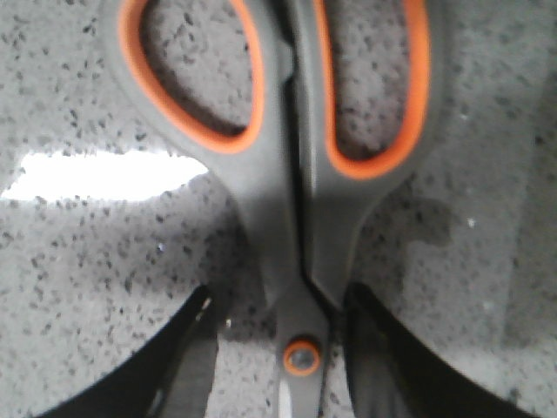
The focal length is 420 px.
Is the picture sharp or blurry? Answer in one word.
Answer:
Blurry
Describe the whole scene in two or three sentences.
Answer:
A pair of grey scissors with orange-lined handles lies on a speckled grey surface. Two dark gripper fingers reach in from the bottom on either side of the scissors. A bright reflection shows on the surface to the left.
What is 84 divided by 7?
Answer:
12
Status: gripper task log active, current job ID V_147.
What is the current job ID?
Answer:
V_147
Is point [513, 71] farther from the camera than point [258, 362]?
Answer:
No.
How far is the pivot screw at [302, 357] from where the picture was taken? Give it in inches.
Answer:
4.8 inches.
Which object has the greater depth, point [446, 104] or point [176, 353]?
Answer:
Point [446, 104].
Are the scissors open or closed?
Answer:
They are closed
